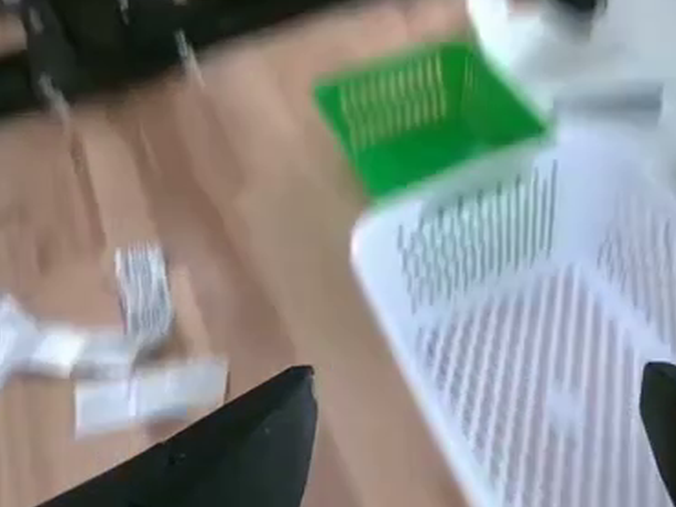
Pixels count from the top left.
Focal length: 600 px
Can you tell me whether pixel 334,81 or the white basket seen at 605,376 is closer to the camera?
The white basket seen at 605,376 sits closer.
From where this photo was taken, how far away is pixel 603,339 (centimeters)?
Around 30.4 cm.
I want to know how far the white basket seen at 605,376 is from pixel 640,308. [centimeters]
roughly 4.6 cm
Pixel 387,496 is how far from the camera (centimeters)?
About 28.2 cm from the camera.
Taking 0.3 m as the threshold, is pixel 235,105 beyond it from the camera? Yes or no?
yes
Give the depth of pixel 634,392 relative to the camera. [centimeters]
Around 28.3 cm.
